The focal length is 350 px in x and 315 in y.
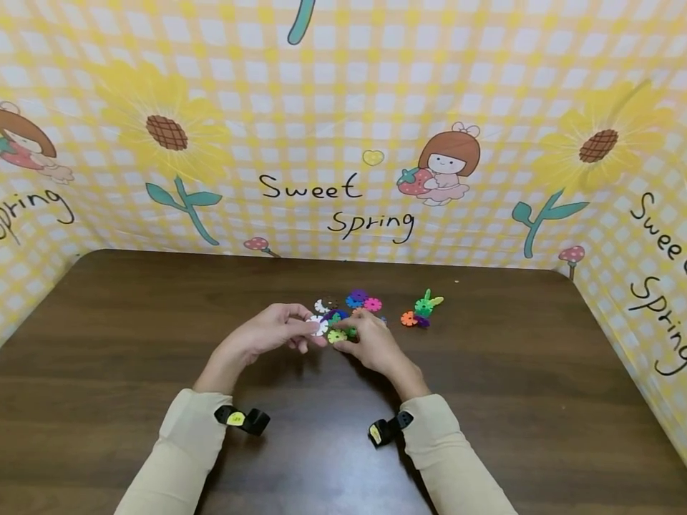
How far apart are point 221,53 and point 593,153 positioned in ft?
1.762

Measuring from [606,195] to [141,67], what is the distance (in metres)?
0.727

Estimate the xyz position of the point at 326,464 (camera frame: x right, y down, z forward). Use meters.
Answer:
(-0.021, 0.292, 0.444)

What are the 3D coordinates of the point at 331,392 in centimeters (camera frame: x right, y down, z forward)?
(-1.7, 22.3, 52.0)

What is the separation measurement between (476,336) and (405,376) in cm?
21.0

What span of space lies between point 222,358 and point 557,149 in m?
0.561

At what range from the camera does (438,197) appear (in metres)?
0.592

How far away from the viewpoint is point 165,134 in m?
0.496

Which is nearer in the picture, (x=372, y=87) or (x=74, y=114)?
(x=372, y=87)

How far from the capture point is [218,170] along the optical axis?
53.7cm

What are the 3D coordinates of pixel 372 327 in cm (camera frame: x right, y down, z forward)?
(4.4, 11.7, 52.1)

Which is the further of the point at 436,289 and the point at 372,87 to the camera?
the point at 436,289

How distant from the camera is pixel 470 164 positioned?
0.534 metres

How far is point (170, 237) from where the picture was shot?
688 mm

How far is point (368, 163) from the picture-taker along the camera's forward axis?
1.714ft

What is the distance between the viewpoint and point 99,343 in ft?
1.890

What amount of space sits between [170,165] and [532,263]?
28.01 inches

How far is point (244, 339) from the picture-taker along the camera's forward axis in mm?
428

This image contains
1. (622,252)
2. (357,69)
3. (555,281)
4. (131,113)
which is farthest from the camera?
(555,281)

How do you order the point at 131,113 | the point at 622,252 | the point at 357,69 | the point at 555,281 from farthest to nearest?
the point at 555,281, the point at 622,252, the point at 131,113, the point at 357,69

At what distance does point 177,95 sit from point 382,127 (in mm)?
267

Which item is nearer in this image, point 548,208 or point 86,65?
point 86,65

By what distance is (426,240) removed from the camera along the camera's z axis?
0.670m
